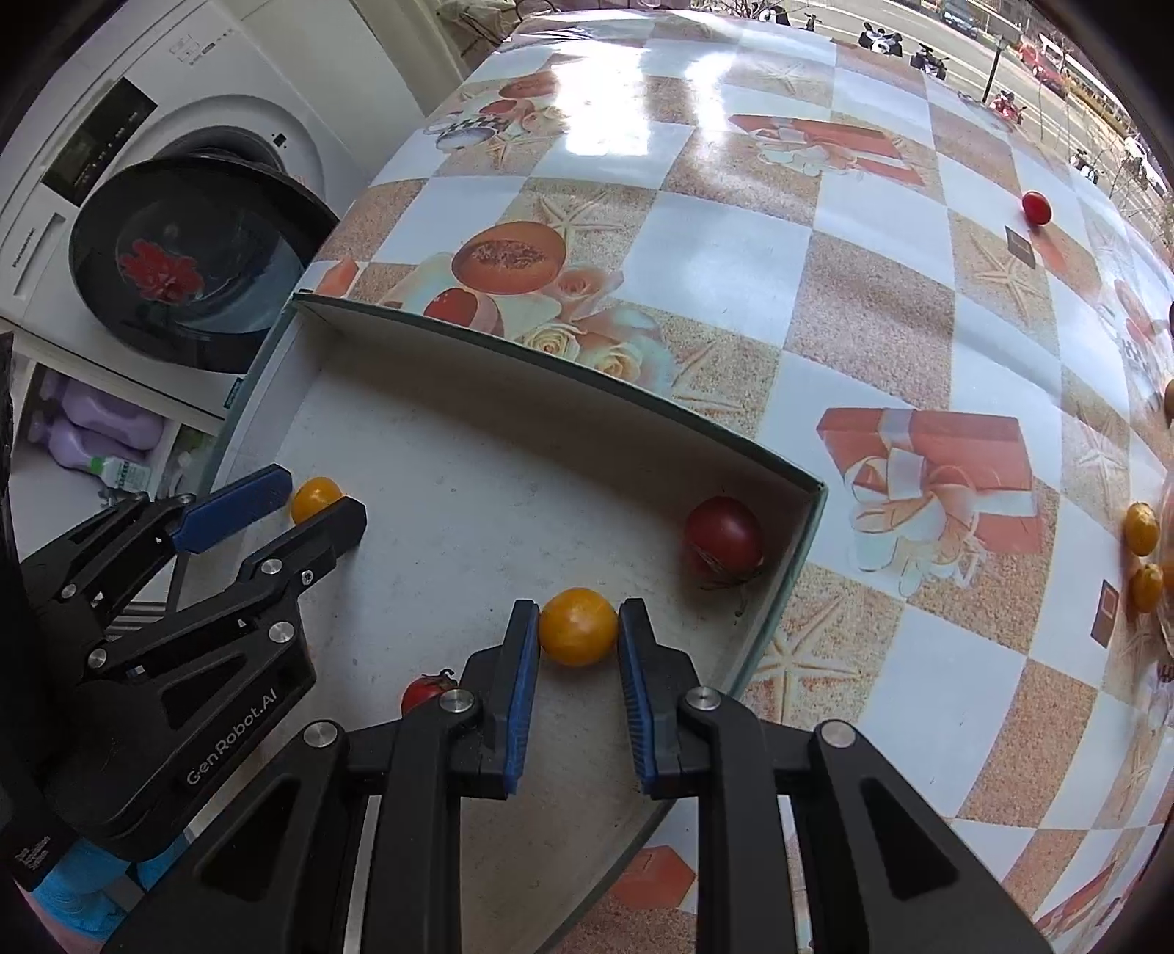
With the gripper camera view in mind, would the orange at [577, 624] be wider than 49 mm?
Answer: no
The orange at [577, 624] needs to end up where the dark brownish tomato at [442, 677] is; how far left/right, up/down and forward/back should it go by the camera's axes? Measure in millimeters.
Answer: left: 41, down: 22, forward: 13
